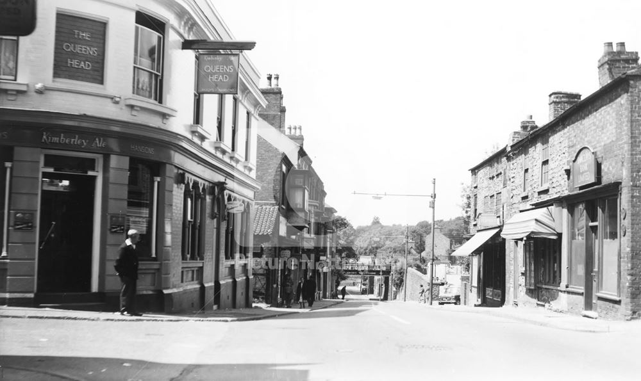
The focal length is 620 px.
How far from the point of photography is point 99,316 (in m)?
12.5

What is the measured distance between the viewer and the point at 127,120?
14016 millimetres

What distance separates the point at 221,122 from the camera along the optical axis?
20594 mm

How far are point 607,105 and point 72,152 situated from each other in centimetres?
1435

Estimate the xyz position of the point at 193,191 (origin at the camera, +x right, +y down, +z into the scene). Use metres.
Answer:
(-3.72, 0.02, 17.97)

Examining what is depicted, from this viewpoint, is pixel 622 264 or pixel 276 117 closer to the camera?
pixel 622 264

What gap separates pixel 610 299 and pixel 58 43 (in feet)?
51.1

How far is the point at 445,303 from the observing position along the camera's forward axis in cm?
5634

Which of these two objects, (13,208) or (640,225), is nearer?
(13,208)

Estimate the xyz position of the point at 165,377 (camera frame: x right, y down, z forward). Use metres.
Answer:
(-1.92, 2.32, 7.62)

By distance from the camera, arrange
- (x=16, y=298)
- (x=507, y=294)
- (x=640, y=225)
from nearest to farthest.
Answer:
(x=16, y=298)
(x=640, y=225)
(x=507, y=294)

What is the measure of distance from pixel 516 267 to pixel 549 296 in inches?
180

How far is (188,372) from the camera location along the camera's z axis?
7.95 metres

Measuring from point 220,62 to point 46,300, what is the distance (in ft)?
23.6

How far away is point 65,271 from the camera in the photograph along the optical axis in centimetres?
1356

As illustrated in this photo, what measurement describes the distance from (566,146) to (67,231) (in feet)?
53.2

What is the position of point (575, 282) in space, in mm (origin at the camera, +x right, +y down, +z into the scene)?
(8502, 3059, 20531)

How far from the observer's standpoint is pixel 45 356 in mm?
8156

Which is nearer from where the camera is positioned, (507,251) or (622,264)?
(622,264)

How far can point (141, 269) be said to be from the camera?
14734mm

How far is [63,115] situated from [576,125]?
15635mm

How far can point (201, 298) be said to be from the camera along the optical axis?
735 inches

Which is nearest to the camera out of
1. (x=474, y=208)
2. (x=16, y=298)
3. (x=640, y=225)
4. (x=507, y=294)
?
(x=16, y=298)
